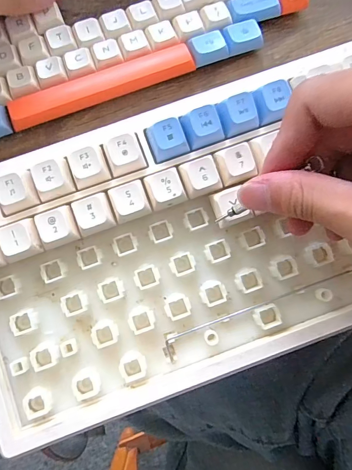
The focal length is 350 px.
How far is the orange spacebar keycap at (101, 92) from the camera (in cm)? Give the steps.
Endpoints: (10, 117), (192, 54)
True span ≈ 11.5 cm
Span in pixels = √((192 − 10)² + (117 − 54)²) = 193 px
Distance = focal length × true span / span in pixels = 350 × 11.5 / 193 = 20.9 cm
